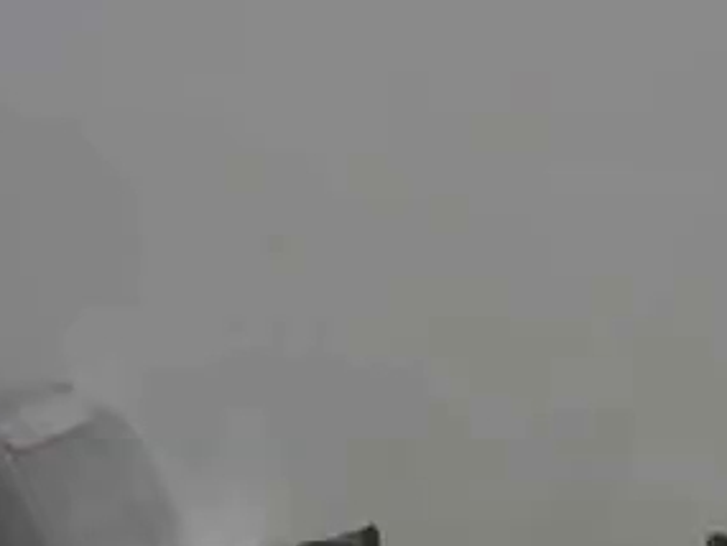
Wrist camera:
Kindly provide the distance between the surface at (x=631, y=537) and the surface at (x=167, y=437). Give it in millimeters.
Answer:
426 millimeters
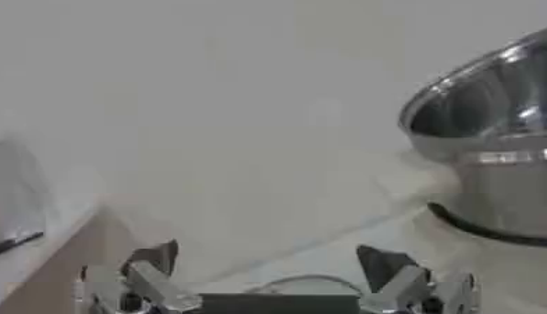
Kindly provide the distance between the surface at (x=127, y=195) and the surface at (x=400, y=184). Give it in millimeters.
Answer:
563 millimeters
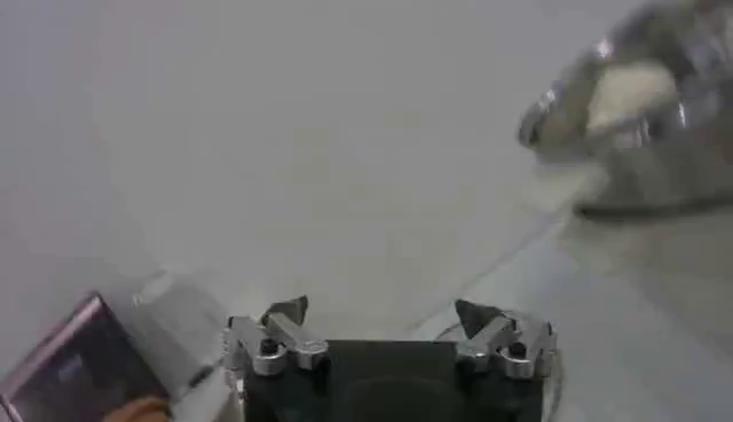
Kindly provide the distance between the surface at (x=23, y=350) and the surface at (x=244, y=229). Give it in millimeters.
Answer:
600 millimeters
